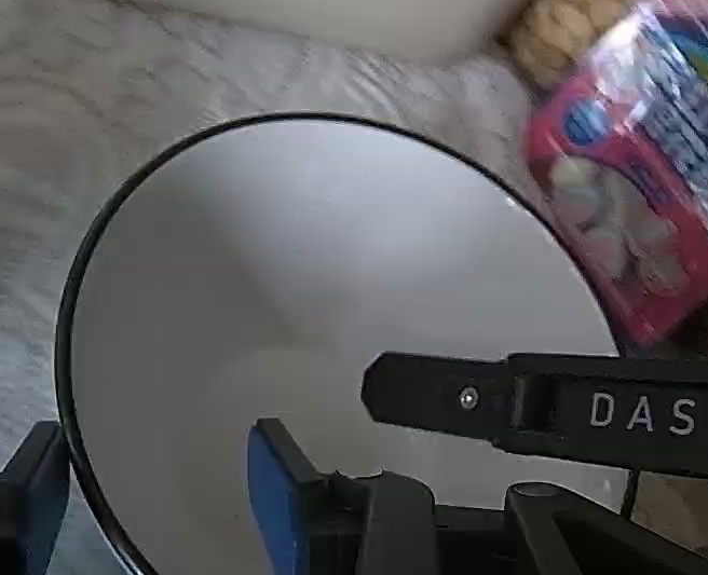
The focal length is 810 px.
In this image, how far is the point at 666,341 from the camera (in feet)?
1.24

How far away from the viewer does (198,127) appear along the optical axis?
0.28m

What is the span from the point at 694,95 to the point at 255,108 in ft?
0.64

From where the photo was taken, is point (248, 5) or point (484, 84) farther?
point (484, 84)

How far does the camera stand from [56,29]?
0.27m

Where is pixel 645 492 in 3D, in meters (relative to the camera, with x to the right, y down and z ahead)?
(0.127, 0.086, 0.320)

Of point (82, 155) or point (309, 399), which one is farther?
point (82, 155)

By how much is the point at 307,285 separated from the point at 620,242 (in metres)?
0.22

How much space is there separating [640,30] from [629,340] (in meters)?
0.14

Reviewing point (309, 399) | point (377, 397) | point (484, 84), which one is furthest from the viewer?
point (484, 84)

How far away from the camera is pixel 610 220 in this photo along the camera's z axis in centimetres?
36.4

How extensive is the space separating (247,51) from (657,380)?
23.5cm

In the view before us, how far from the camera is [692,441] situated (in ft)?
0.40

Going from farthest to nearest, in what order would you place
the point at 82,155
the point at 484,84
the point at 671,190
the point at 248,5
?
the point at 484,84 → the point at 671,190 → the point at 248,5 → the point at 82,155

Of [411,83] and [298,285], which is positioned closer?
[298,285]

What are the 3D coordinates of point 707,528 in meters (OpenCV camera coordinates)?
(0.169, 0.110, 0.340)

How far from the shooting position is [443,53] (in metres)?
0.36

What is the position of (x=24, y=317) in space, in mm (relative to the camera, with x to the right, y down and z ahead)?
(-92, 9, 213)

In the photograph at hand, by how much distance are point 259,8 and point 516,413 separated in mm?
220

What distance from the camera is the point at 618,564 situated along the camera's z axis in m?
0.09

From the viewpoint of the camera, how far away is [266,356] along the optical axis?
0.19 m

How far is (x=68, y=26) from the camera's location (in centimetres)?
27.1

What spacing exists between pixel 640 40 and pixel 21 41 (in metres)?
0.26
